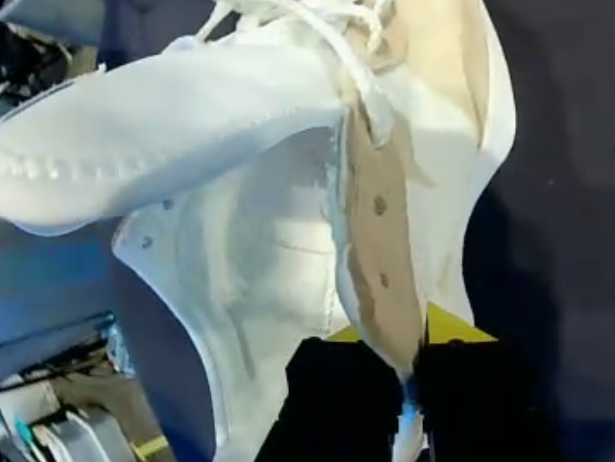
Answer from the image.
Input: Find the distance between the point at <550, 270> and the camera. Report lengths in cm.
Output: roughly 20 cm
Input: depth of the point at <196, 416>
Report lengths in cm.
Output: roughly 34 cm
Input: distance from camera to the point at <590, 191>? Report lengths in cm.
Output: roughly 19 cm
